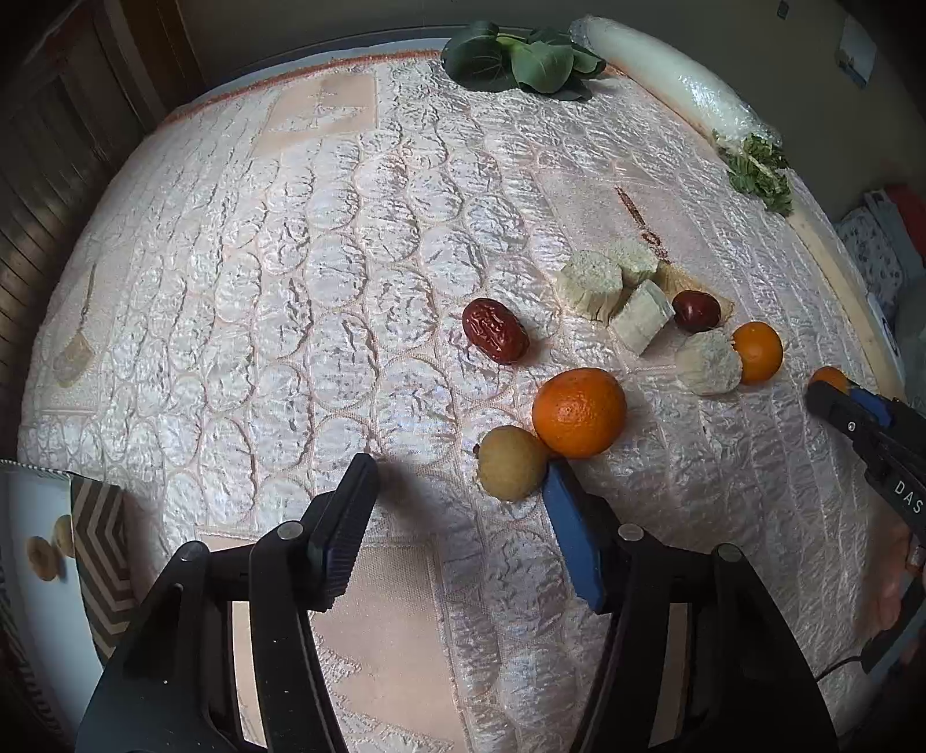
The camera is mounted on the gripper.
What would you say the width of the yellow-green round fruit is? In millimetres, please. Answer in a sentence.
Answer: I'd say 25mm.
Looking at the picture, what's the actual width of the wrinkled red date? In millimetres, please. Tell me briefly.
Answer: Approximately 19mm.
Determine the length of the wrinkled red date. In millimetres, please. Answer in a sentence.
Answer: It measures roughly 28mm.
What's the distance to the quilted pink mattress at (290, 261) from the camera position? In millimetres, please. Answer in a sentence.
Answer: I'd say 156mm.
